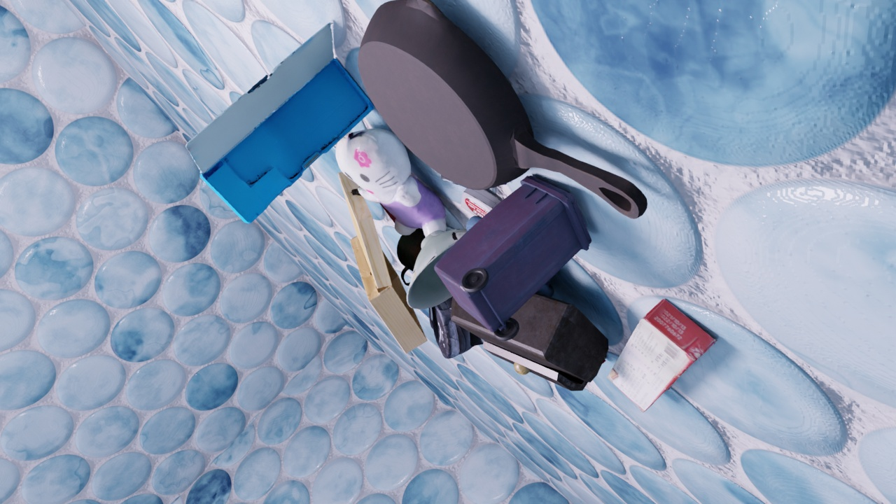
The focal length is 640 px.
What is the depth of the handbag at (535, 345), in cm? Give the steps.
Edge pixels: (452, 299), (600, 369)
Actual size across the view: about 23.6 cm
Size in pixels = sqrt((600 - 452)^2 + (369 - 299)^2) = 164 px
Depth = focal length * actual size / size in pixels = 640 * 23.6 / 164 = 92.1 cm
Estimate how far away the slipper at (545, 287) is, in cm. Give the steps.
Edge pixels: (468, 218), (552, 294)
Actual size across the view: about 15.3 cm
Size in pixels = sqrt((552 - 468)^2 + (294 - 218)^2) = 113 px
Depth = focal length * actual size / size in pixels = 640 * 15.3 / 113 = 86.7 cm
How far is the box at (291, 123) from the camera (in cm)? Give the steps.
Edge pixels: (211, 189), (348, 71)
Actual size across the view: about 23.8 cm
Size in pixels = sqrt((348 - 211)^2 + (189 - 71)^2) = 181 px
Depth = focal length * actual size / size in pixels = 640 * 23.8 / 181 = 84.2 cm
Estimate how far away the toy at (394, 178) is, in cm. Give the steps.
Edge pixels: (350, 132), (431, 233)
Actual size across the view: about 19.4 cm
Size in pixels = sqrt((431 - 350)^2 + (233 - 132)^2) = 129 px
Depth = focal length * actual size / size in pixels = 640 * 19.4 / 129 = 96.2 cm
